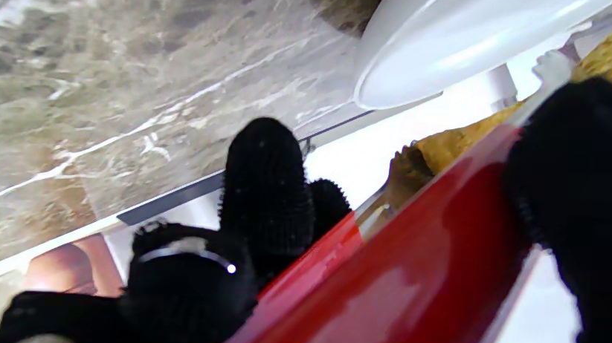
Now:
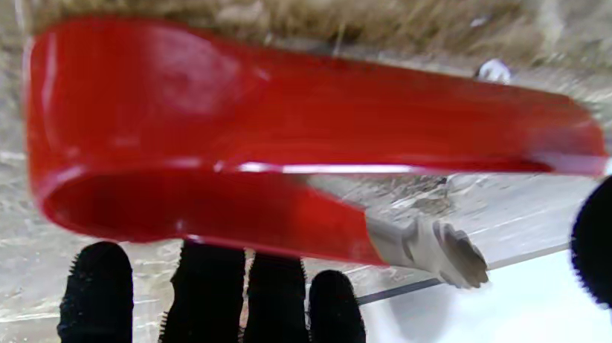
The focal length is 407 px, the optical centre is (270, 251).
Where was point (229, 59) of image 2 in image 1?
moved
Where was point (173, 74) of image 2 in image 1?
moved
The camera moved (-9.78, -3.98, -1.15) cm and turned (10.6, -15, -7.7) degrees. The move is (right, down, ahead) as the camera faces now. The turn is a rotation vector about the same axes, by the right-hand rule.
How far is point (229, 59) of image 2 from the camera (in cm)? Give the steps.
Match in image 1: it moved, so can't triangulate
Estimated depth: about 6.5 cm
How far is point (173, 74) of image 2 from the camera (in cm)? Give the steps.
Match in image 1: it moved, so can't triangulate
Estimated depth: about 6.2 cm
